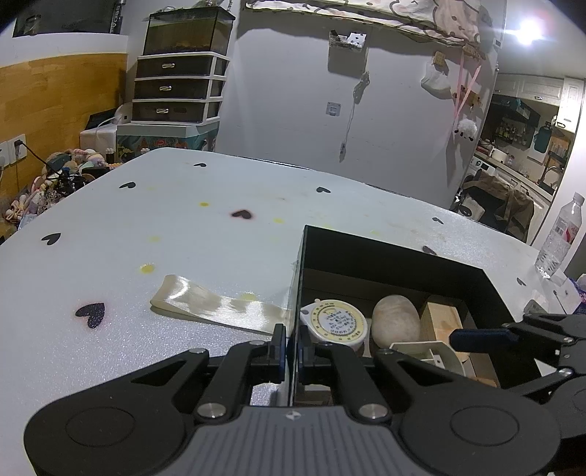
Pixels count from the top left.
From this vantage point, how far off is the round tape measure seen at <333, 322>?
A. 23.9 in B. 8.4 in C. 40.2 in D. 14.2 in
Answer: B. 8.4 in
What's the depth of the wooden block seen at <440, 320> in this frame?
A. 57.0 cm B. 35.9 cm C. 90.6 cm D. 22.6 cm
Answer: D. 22.6 cm
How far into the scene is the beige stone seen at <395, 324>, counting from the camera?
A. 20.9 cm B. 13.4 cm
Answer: A. 20.9 cm
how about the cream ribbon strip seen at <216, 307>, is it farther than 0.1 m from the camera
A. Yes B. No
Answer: A. Yes
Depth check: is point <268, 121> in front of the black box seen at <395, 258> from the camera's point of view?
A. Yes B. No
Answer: B. No
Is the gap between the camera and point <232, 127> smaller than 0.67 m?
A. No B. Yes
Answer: A. No
